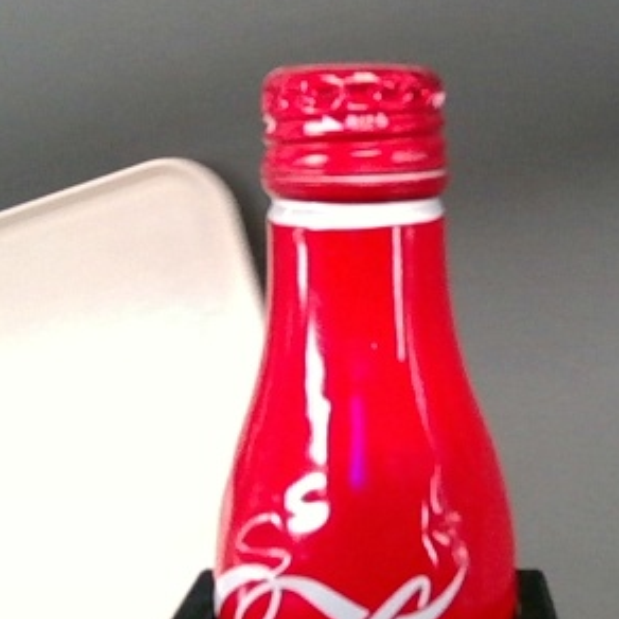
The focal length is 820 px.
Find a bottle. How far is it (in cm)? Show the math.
Pixel: (367, 550)
Endpoints: (238, 451), (492, 451)
Size in the image = 492 - 238 = 254 px
Actual size ~ 3.8 cm
Distance = focal length * actual size / size in the image = 820 * 3.8 / 254 = 12.3 cm
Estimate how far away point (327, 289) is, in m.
0.114
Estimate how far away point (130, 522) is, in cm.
40.8
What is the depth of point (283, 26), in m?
0.393
